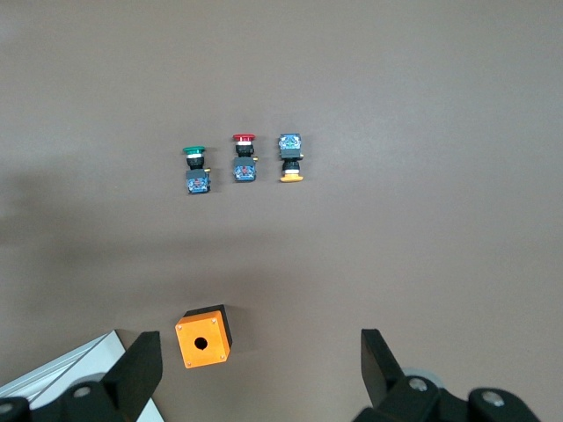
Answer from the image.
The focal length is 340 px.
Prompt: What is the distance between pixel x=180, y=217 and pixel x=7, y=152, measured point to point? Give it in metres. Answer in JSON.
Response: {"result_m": 0.331}

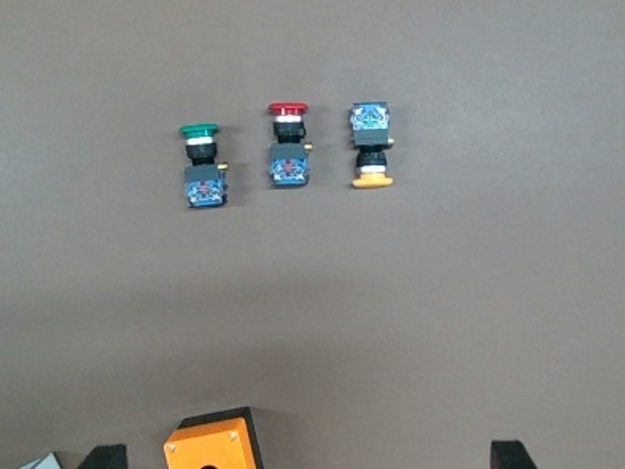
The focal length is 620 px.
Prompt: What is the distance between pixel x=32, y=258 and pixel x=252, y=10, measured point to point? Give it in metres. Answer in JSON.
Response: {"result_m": 0.331}

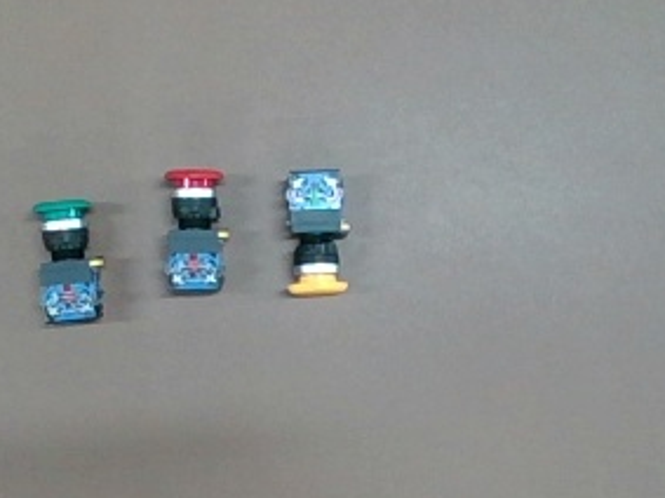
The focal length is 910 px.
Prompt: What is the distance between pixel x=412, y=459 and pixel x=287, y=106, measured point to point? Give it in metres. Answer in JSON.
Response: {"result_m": 0.248}

